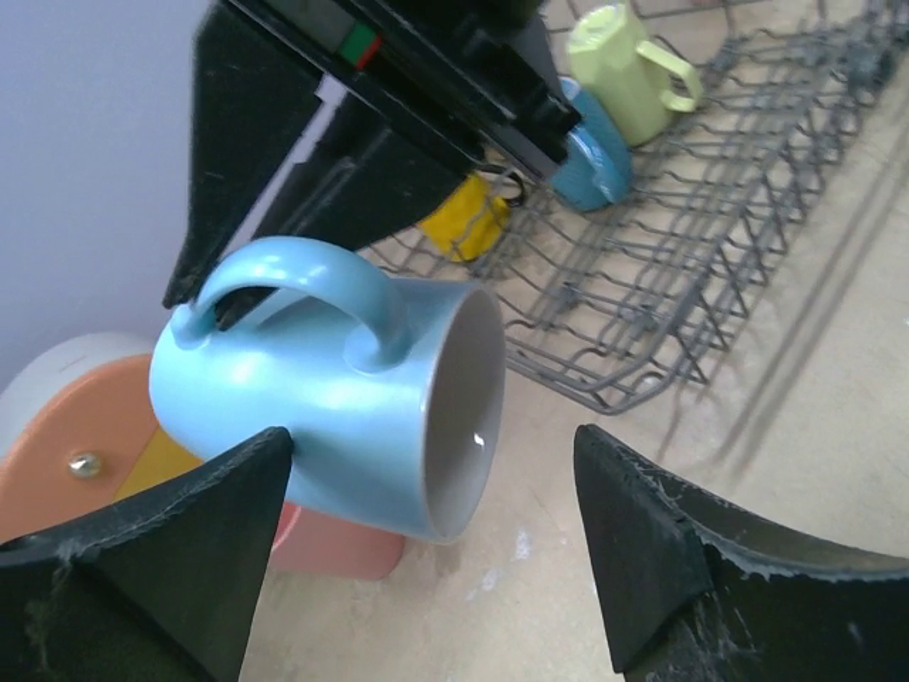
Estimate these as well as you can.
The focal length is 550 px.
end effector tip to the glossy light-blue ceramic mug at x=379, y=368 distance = 1.1in
